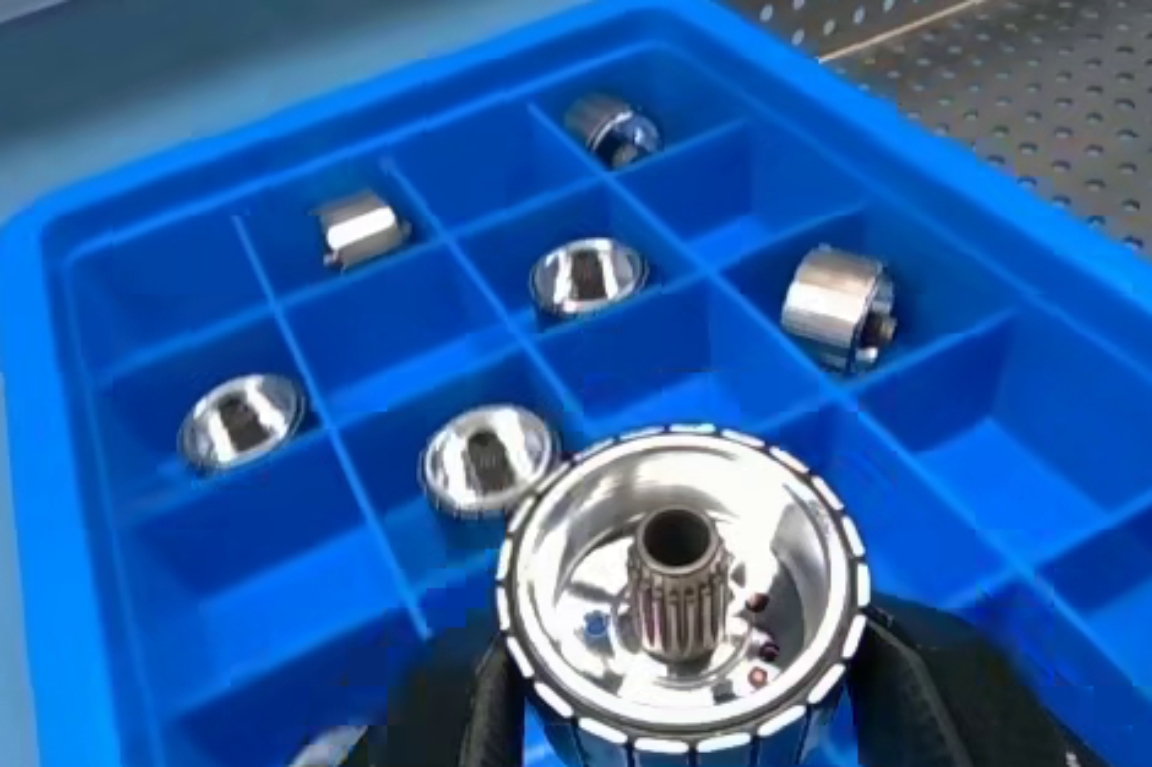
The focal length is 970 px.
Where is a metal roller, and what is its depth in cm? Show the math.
Pixel: (682, 616)
Edges: (531, 690), (859, 536)
Size in pixels = √((859 − 531)² + (690 − 536)²) = 362 px
Physical size ≈ 3.7 cm
Depth = focal length × physical size ÷ size in pixels = 970 × 3.7 ÷ 362 = 9.9 cm
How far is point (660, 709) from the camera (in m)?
0.09
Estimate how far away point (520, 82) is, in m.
0.31
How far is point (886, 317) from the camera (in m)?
0.25
